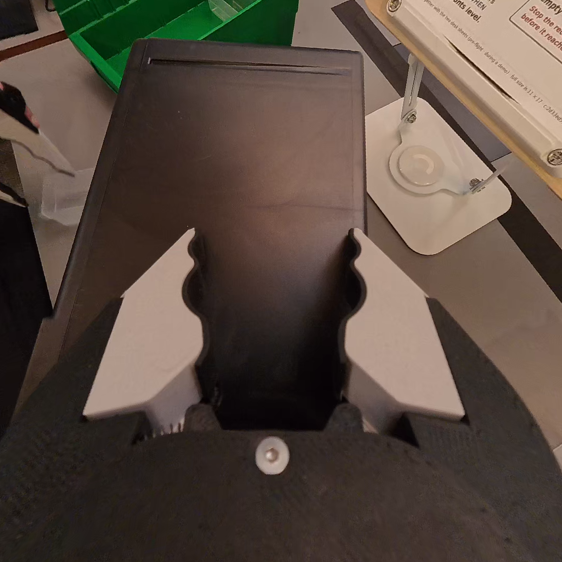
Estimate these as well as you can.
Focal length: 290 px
Looking at pixel (320, 274) and pixel (474, 384), the one further back is pixel (320, 274).
The depth of pixel (135, 329) is 3.1 in.
Pixel (205, 251) appears at a camera distance of 5.6 in.
Of pixel (187, 205) and pixel (66, 191), the shallower in depth is pixel (187, 205).
In this image, the depth of pixel (200, 187) is roughly 5.9 in.
